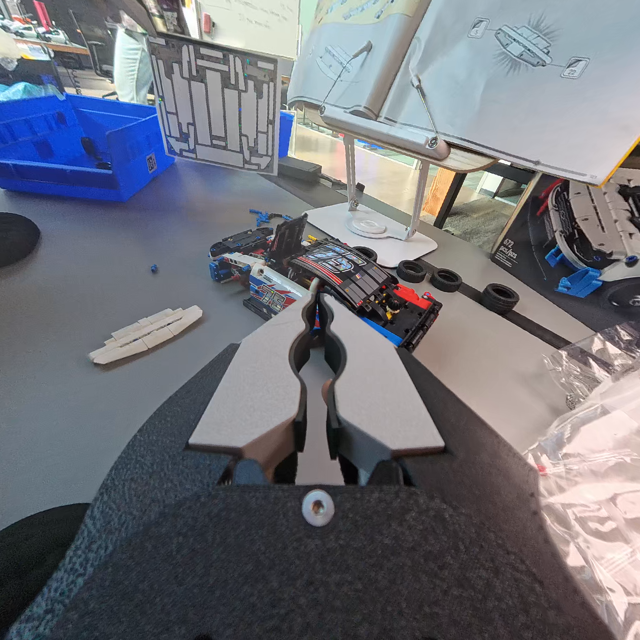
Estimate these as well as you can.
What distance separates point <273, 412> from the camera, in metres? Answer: around 0.072 m
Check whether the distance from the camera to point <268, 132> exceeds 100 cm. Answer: no
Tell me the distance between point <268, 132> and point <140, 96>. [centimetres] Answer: around 111.6 cm
